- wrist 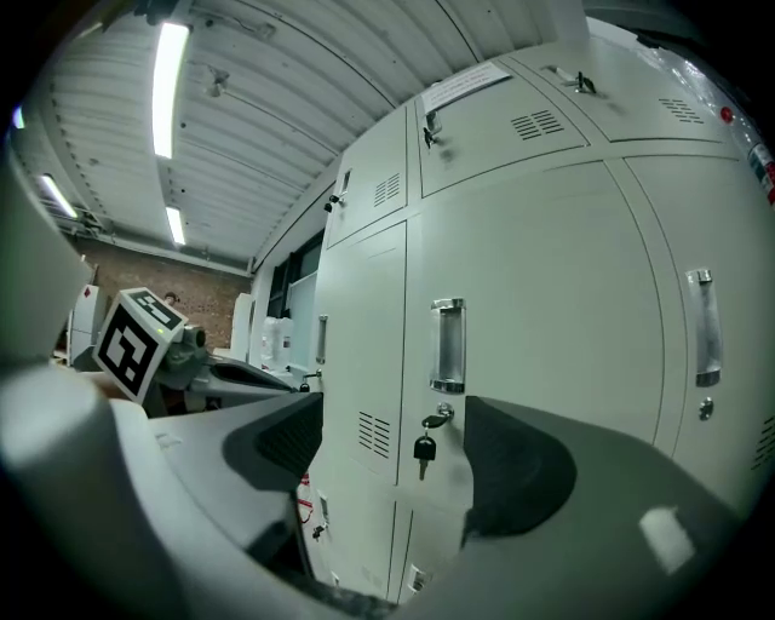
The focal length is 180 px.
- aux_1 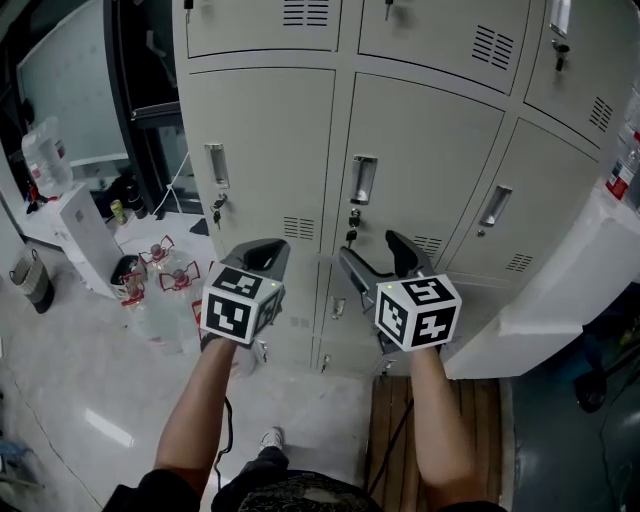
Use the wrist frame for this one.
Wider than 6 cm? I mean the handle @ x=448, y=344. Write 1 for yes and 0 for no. 0
